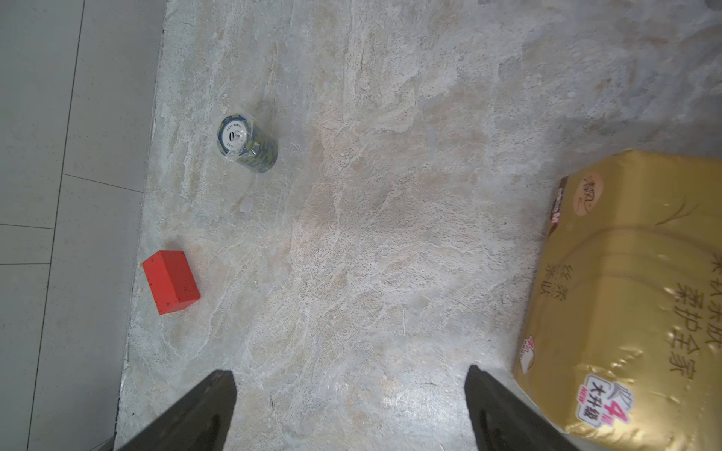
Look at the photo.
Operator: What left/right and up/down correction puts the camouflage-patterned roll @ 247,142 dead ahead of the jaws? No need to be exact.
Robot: Move 9 cm to the left and 6 cm up to align with the camouflage-patterned roll @ 247,142.
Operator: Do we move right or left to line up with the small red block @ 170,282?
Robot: Easy: left.
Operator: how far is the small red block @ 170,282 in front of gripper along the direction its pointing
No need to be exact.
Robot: Something like 15 cm.
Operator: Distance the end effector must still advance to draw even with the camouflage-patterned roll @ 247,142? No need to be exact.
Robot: I'd say 17 cm.
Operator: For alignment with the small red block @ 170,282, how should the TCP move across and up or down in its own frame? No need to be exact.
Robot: Aligning the claw with the small red block @ 170,282 in the gripper frame takes 18 cm to the left and 7 cm down.
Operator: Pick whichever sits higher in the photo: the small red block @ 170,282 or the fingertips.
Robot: In the photo, the small red block @ 170,282 appears higher than the fingertips.
